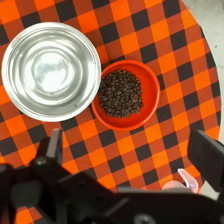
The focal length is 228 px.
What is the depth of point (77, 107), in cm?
45.7
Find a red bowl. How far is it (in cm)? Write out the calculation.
Position in the image: (150, 88)
Opposite edges: (116, 130), (139, 61)
Size in pixels = √((139 - 116)² + (130 - 61)²) = 73 px
True size ≈ 16.5 cm
Distance from the camera = focal length · true size / size in pixels = 228 · 16.5 / 73 = 51.5 cm
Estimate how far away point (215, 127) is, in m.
0.620
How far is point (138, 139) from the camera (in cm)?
60.1
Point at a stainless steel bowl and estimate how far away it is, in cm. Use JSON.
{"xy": [51, 72], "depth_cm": 47.3}
